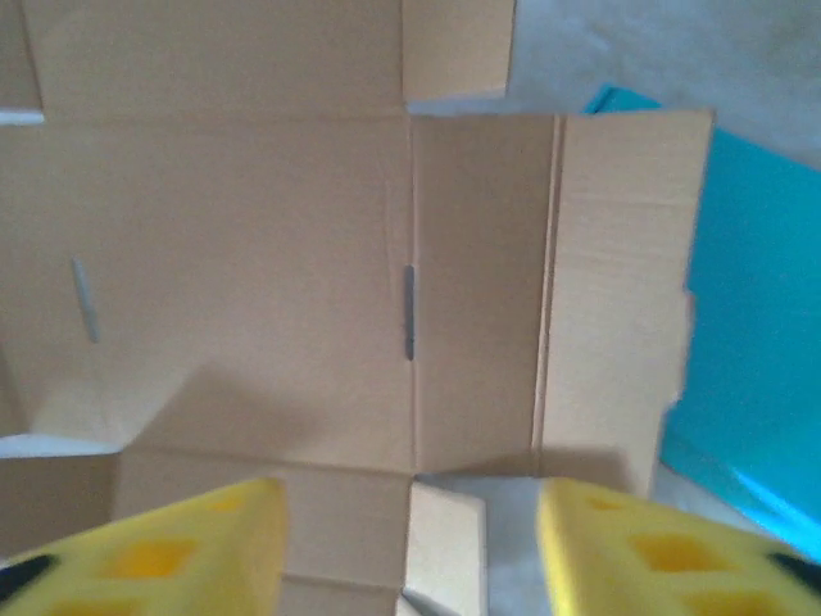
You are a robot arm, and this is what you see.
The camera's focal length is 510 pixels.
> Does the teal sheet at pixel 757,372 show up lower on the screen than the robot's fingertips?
No.
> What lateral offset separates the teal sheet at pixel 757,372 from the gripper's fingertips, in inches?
To line the gripper up with the teal sheet at pixel 757,372, it needs to move 5.2 inches to the right.
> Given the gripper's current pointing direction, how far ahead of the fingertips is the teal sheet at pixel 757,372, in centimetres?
Along the tool axis, the teal sheet at pixel 757,372 sits beyond the tool tip by 9.2 centimetres.
